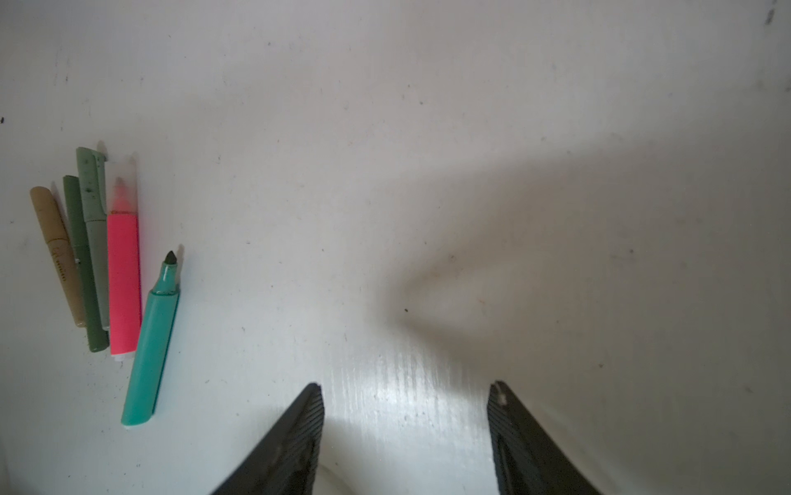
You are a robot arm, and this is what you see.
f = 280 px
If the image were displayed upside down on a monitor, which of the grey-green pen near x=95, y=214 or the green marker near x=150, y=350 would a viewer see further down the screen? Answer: The grey-green pen
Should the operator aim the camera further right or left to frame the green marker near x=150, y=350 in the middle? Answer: Left
